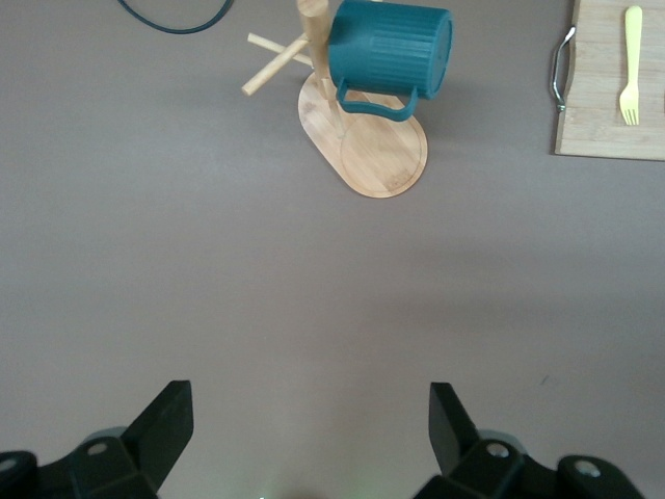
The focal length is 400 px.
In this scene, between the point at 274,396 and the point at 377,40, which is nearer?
the point at 377,40

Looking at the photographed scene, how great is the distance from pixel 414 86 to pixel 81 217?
550mm

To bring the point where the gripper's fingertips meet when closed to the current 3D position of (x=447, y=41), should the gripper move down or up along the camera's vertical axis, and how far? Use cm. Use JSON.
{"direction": "up", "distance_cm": 25.8}

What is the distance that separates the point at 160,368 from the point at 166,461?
60.0 centimetres

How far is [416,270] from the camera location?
24.89 inches

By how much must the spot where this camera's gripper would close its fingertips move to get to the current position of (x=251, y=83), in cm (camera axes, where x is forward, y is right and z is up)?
(18.3, -6.2, 20.9)

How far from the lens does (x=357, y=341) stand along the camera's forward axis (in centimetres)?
65.1

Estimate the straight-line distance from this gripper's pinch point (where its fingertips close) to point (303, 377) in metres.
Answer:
0.518

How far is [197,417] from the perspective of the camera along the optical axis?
675mm

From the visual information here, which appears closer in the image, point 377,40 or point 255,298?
point 377,40

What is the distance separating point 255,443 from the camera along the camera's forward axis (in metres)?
0.680

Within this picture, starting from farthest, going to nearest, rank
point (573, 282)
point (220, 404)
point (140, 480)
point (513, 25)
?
point (220, 404) > point (573, 282) > point (513, 25) > point (140, 480)

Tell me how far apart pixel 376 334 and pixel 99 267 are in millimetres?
458

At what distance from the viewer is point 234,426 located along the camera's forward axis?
0.676 meters

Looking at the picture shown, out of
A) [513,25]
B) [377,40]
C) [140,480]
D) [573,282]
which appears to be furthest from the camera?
[573,282]

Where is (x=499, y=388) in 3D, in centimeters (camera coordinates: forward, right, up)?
(65.7, 26.8, -22.0)

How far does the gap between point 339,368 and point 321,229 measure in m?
0.229

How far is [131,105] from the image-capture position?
0.605m

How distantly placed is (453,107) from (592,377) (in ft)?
1.603

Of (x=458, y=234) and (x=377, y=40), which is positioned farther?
(x=458, y=234)

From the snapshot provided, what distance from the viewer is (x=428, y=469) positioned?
68.0cm

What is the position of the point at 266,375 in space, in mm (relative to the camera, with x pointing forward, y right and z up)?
(662, -114, -200)

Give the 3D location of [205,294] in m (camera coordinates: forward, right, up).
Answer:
(0.645, -0.209, -0.065)

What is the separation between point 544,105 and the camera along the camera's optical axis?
59.3cm

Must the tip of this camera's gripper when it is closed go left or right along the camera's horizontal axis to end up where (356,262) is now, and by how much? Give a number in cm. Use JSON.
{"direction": "right", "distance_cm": 4.3}

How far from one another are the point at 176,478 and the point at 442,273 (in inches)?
22.58

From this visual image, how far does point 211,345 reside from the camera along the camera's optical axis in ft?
2.154
